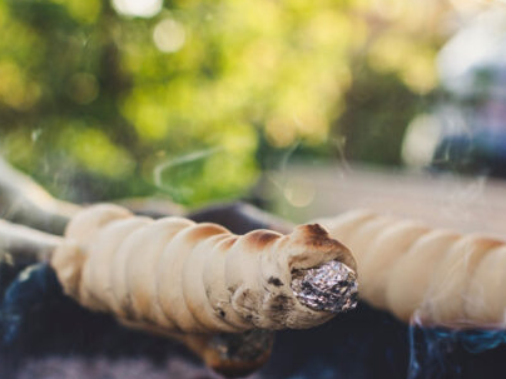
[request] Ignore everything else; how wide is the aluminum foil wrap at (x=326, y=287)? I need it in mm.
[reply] 22 millimeters
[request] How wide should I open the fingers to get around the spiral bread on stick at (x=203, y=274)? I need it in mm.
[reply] 52 millimeters
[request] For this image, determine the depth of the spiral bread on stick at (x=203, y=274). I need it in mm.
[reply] 437 millimeters
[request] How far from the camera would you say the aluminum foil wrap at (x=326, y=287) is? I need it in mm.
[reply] 413 millimeters
